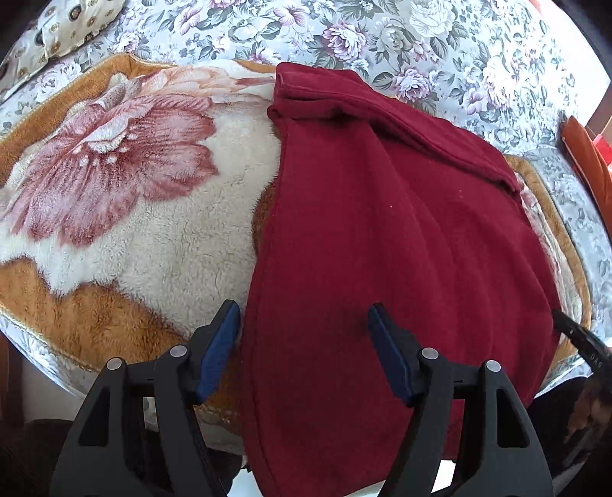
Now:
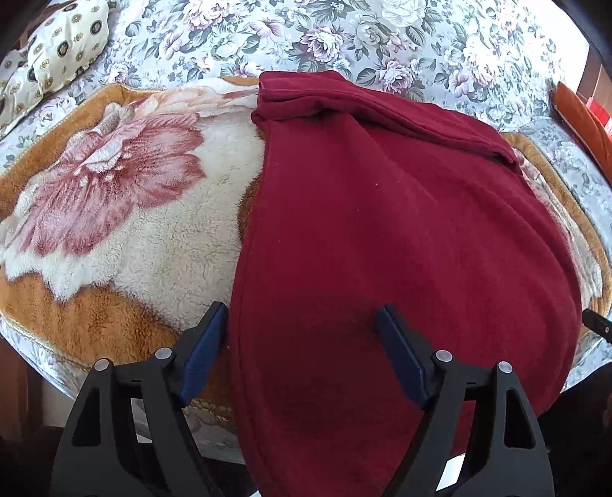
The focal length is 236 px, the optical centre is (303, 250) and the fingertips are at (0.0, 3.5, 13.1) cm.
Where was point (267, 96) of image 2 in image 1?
[288, 92]
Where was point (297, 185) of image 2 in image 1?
[314, 198]
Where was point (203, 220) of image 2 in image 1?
[216, 224]
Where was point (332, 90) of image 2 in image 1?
[354, 96]
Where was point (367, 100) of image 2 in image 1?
[386, 111]
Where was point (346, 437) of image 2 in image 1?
[342, 442]
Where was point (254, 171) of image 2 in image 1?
[270, 174]
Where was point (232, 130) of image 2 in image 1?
[247, 123]
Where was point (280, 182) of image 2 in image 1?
[295, 190]
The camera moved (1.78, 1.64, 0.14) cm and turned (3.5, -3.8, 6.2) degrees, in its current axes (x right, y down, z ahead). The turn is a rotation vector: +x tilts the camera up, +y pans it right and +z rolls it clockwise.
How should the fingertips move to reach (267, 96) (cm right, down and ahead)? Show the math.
In image 1: (288, 92)
Lens distortion: large, but it mostly cancels out here
Without the rotation = (288, 92) rotated by (-3.5, 3.8, -6.2) degrees = (288, 114)
Parallax in x = 288 − 267 = 21 px
Pixels from centre = 288 − 303 = -15 px
Depth = (focal length × move right − pixels from centre × move ahead) / parallax = (236 × 1.78 − (-15) × 0.14) / 21 = (420.08 − (-2.1)) / 21 = 422.18 / 21 = 20.1 cm
Right of the camera ≈ -3.6 cm
Down from the camera ≈ -15.7 cm
Offset = (right, down, depth) − fingertips = (-3.6, -15.7, 20.1) − (0.0, 3.5, 13.1) = (-3.6, -19.2, 7.0) cm
Would the fingertips close on that exact spot? no
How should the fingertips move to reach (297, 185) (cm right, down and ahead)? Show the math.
In image 1: (314, 198)
Lens distortion: small
Without the rotation = (314, 198) rotated by (-3.5, 3.8, -6.2) degrees = (325, 211)
Parallax in x = 325 − 297 = 28 px
Pixels from centre = 325 − 303 = 22 px
Depth = (focal length × move right − pixels from centre × move ahead) / parallax = (236 × 1.78 − 22 × 0.14) / 28 = (420.08 − 3.08) / 28 = 417 / 28 = 14.9 cm
Right of the camera = (x − centre x) × depth / focal length = (297 − 303) × 14.9 / 236 = -0.4 cm
Down from the camera = (y − centre y) × depth / focal length = (185 − 250) × 14.9 / 236 = -4.1 cm
Offset = (right, down, depth) − fingertips = (-0.4, -4.1, 14.9) − (0.0, 3.5, 13.1) = (-0.4, -7.6, 1.8) cm
Would the fingertips close on that exact spot? no
